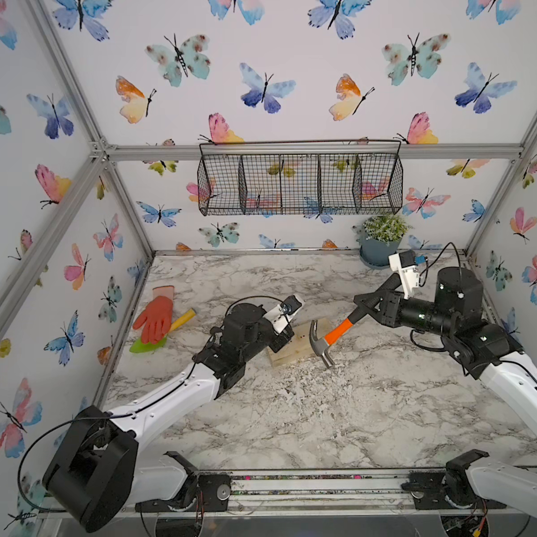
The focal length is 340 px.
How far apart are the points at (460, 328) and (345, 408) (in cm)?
43.4
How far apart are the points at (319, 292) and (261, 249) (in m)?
0.306
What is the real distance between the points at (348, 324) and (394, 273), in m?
0.141
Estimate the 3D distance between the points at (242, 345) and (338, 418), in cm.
38.9
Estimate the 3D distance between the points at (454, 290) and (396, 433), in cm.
47.1
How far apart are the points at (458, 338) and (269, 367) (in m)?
0.550
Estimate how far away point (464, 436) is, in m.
0.838
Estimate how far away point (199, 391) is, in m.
0.550
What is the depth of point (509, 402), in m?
0.495
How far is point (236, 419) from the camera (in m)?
0.862
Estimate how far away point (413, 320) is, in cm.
61.2
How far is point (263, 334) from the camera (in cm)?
70.3
